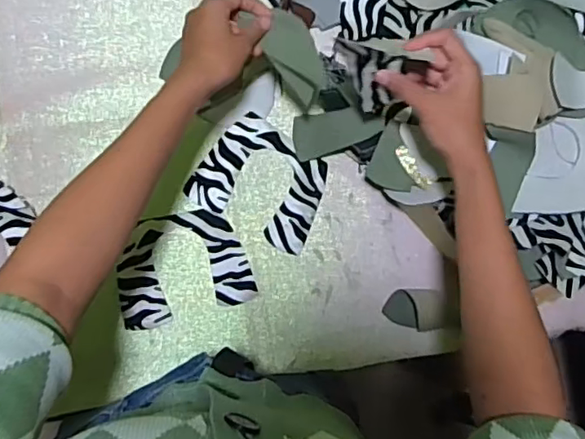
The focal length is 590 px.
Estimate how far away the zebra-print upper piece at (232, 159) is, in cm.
69.5
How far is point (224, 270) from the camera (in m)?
0.673
